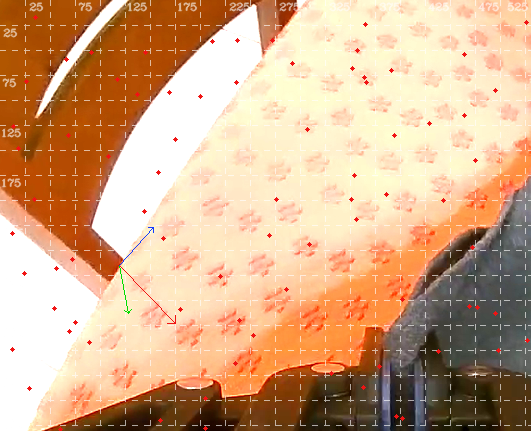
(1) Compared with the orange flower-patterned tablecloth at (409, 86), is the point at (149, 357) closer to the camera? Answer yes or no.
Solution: yes
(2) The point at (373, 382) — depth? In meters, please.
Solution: about 0.107 meters
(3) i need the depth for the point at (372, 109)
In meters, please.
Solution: about 0.302 meters
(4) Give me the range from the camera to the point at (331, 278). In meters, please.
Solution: about 0.263 meters
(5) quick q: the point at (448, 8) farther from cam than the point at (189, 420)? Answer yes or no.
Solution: yes
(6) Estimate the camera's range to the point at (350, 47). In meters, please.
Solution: about 0.320 meters
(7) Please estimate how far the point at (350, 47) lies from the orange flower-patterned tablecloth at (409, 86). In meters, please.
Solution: about 0.040 meters
